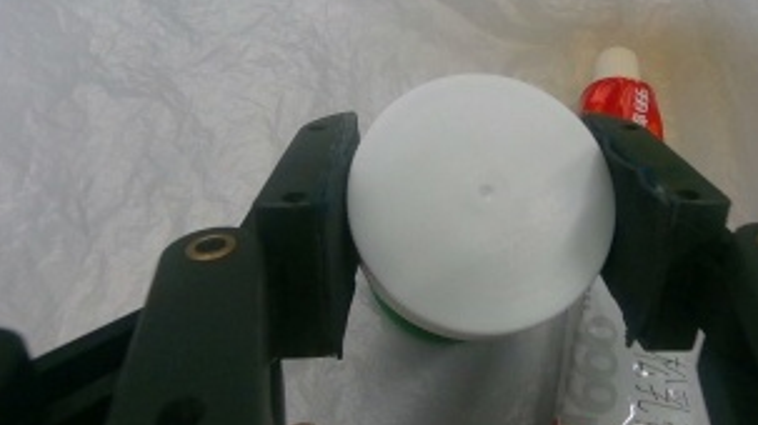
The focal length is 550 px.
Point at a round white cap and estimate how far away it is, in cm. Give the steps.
Position in the image: (481, 188)
Opposite edges: (440, 81), (522, 328)
Span in the image = √((522 − 440)² + (328 − 81)²) = 260 px
Physical span ≈ 3.8 cm
Depth = focal length × physical span ÷ span in the image = 550 × 3.8 ÷ 260 = 8.0 cm
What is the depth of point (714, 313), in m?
0.069
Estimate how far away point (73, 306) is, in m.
0.118
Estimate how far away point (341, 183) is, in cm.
8.2
